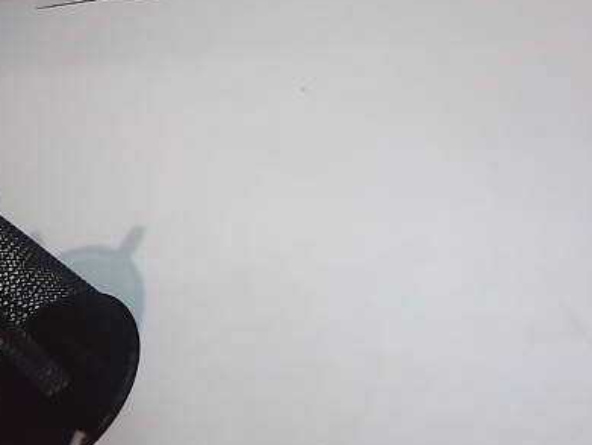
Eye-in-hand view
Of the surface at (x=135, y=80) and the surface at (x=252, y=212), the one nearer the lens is the surface at (x=252, y=212).
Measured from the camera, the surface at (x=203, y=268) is 31.2 centimetres away.
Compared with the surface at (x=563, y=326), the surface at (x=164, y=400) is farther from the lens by 4.5 centimetres.
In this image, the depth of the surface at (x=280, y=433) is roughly 25.3 centimetres.
